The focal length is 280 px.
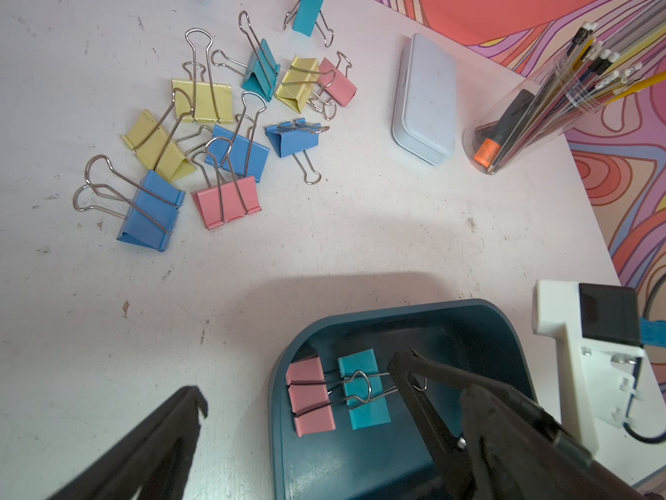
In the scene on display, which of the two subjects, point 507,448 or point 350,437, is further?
point 350,437

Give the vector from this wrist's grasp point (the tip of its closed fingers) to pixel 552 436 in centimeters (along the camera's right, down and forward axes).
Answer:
(11.8, 4.4, 5.6)

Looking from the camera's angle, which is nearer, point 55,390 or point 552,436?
point 552,436

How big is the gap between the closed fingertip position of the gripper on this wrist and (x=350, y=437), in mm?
173

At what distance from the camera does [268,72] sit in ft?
0.995

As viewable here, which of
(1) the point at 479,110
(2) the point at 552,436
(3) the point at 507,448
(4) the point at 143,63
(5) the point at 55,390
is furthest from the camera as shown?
(1) the point at 479,110

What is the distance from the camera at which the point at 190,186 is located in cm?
24.6

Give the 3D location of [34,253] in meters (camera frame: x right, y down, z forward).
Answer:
(-0.204, 0.002, 0.187)

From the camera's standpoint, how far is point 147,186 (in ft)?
0.691

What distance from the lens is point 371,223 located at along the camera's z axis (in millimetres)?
321

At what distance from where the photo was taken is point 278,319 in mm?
245

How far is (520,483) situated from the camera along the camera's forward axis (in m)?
0.071

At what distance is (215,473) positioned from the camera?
0.196 m

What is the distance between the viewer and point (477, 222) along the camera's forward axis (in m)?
0.405

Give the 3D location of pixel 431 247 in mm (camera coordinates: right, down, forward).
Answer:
(122, -3, 350)

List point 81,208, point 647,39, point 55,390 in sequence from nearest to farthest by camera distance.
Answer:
point 55,390 → point 81,208 → point 647,39

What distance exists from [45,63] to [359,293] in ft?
1.071

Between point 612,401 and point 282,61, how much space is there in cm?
40.7

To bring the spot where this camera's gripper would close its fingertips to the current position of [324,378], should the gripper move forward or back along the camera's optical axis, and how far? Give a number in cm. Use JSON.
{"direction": "forward", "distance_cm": 14.6}

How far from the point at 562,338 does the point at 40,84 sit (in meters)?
0.412

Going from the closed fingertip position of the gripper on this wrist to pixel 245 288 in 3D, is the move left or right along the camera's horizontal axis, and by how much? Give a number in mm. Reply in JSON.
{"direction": "left", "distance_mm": 74}

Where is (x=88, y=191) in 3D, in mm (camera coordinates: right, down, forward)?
(-188, -43, 211)

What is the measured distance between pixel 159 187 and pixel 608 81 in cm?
45.4

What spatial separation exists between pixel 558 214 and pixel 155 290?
626 mm

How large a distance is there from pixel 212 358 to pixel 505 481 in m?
0.197

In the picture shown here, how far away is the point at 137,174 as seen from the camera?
230 millimetres

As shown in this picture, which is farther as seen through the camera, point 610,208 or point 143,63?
point 610,208
